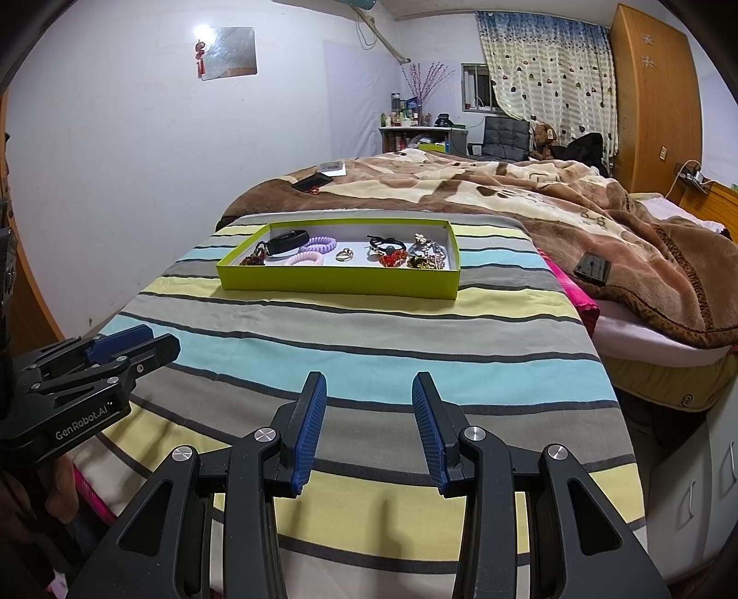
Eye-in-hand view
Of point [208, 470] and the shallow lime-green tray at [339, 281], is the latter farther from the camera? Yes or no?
Yes
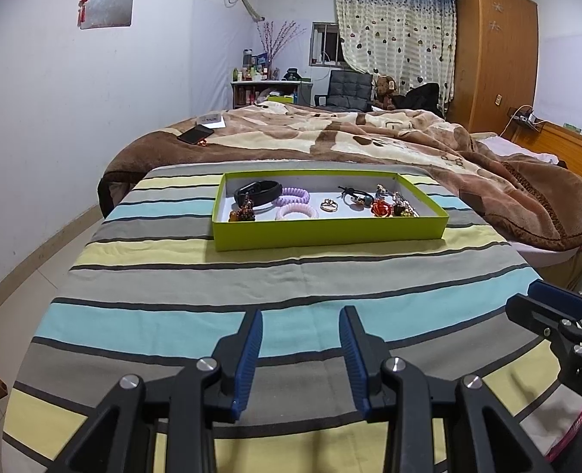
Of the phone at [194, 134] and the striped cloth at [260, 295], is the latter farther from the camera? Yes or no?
No
